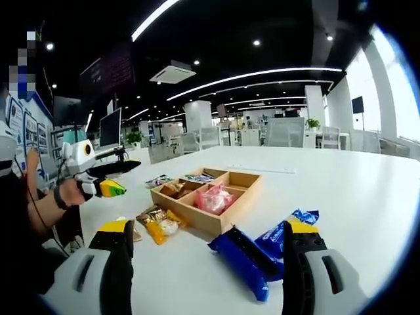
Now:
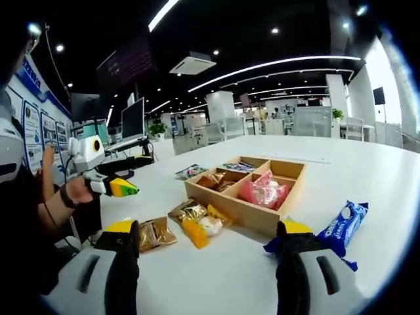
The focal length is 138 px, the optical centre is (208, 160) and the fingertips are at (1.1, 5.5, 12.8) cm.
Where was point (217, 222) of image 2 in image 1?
[173, 224]
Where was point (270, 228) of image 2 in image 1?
[215, 230]
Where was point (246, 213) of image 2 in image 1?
[196, 217]
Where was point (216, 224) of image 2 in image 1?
[172, 225]
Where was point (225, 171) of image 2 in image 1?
[185, 181]
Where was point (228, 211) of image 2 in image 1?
[183, 215]
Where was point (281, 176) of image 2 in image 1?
[235, 186]
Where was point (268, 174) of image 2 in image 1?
[220, 184]
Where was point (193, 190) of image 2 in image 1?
[156, 198]
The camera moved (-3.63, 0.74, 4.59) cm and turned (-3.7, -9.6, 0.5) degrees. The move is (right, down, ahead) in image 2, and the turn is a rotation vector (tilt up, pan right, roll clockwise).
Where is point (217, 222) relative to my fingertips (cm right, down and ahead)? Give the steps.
In image 1: (173, 224)
Lens distortion: too large to triangulate
Estimated depth ~ 18.6 cm
Right of the camera ~ 1.4 cm
Down from the camera ~ 9.1 cm
Offset = (right, down, depth) - fingertips = (1.4, 9.1, 18.6) - (1.1, 5.5, 12.8) = (0.3, 3.6, 5.8) cm
If I closed now, would that point be between the fingertips? no
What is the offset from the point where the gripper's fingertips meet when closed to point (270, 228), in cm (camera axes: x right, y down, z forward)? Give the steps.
In image 1: (215, 230)
Lens distortion: too large to triangulate
Estimated depth ~ 15.2 cm
Right of the camera ~ 8.2 cm
Down from the camera ~ 9.0 cm
Offset = (right, down, depth) - fingertips = (8.2, 9.0, 15.2) - (1.1, 5.5, 12.8) = (7.1, 3.5, 2.4) cm
If I closed now, would that point be between the fingertips? no
